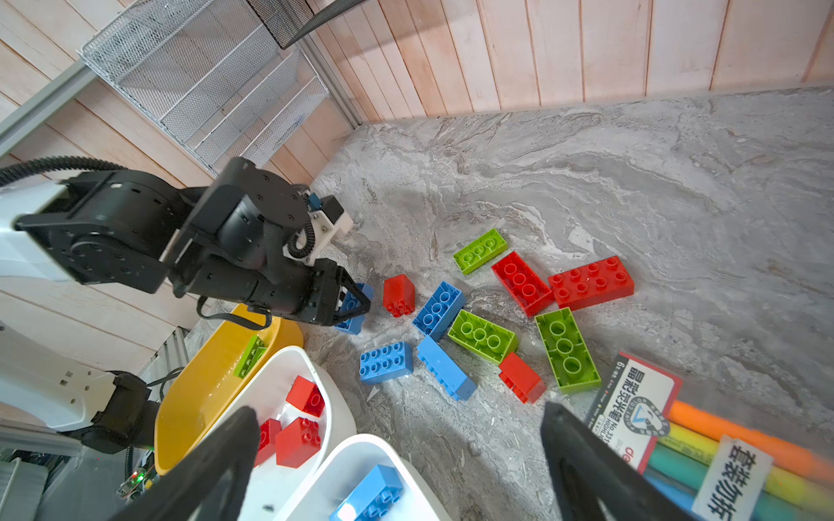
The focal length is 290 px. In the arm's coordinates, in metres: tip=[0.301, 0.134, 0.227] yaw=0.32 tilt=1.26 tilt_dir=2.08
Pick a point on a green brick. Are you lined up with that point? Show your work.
Green brick: at (574, 370)
Spot straight below the gripper: (528, 488)
Gap right in the image ≈ 0.063 m
Gap up in the image ≈ 0.073 m
Image right, in the arm's axes = (cos(yaw), sin(yaw)) = (cos(0.32), sin(0.32)) = (0.949, 0.315)
Image up, in the arm's axes = (-sin(yaw), cos(yaw)) = (-0.315, 0.949)
Move = gap right · image right + gap up · image up = 0.063 · (0.949, 0.315) + 0.073 · (-0.315, 0.949) = (0.037, 0.089) m
New position = tip + move = (0.301, 0.134) + (0.037, 0.089) = (0.338, 0.223) m
Length of the move = √(0.037² + 0.089²) = 0.096 m
Lined up (within 0.02 m)? 0.096 ≥ 0.02, so no
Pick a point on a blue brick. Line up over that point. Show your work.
Blue brick: at (450, 375)
Spot straight below the gripper: (528, 488)
Gap right in the image ≈ -0.044 m
Gap up in the image ≈ 0.084 m
Image right, in the arm's axes = (cos(yaw), sin(yaw)) = (cos(0.32), sin(0.32)) = (0.949, 0.315)
Image up, in the arm's axes = (-sin(yaw), cos(yaw)) = (-0.315, 0.949)
Move = gap right · image right + gap up · image up = -0.044 · (0.949, 0.315) + 0.084 · (-0.315, 0.949) = (-0.068, 0.066) m
New position = tip + move = (0.301, 0.134) + (-0.068, 0.066) = (0.233, 0.200) m
Length of the move = √((-0.068)² + 0.066²) = 0.095 m
Already lined up (within 0.02 m)? 0.095 ≥ 0.02, so no
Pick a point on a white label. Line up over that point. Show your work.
White label: at (739, 469)
Spot straight below the gripper: (528, 488)
Gap right in the image ≈ 0.127 m
Gap up in the image ≈ 0.001 m
Image right, in the arm's axes = (cos(yaw), sin(yaw)) = (cos(0.32), sin(0.32)) = (0.949, 0.315)
Image up, in the arm's axes = (-sin(yaw), cos(yaw)) = (-0.315, 0.949)
Move = gap right · image right + gap up · image up = 0.127 · (0.949, 0.315) + 0.001 · (-0.315, 0.949) = (0.120, 0.041) m
New position = tip + move = (0.301, 0.134) + (0.120, 0.041) = (0.421, 0.175) m
Length of the move = √(0.120² + 0.041²) = 0.127 m
Already lined up (within 0.02 m)? 0.127 ≥ 0.02, so no
